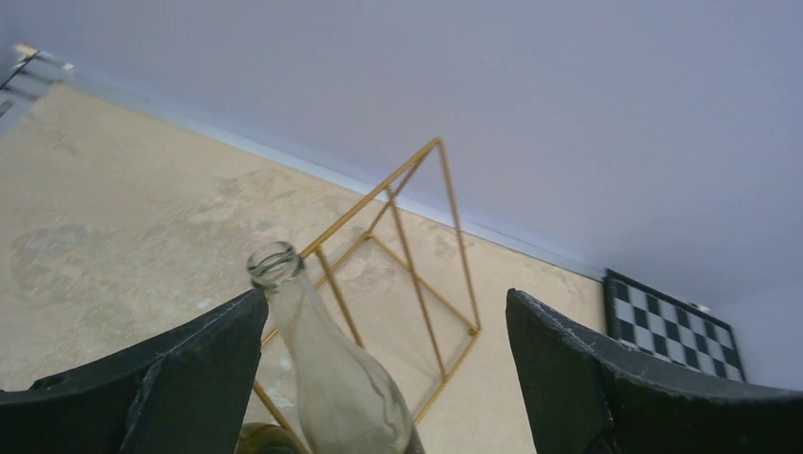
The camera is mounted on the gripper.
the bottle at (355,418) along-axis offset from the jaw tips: 1.3 cm
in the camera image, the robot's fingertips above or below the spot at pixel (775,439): Above
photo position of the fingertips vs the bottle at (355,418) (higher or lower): Higher
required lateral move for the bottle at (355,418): Left
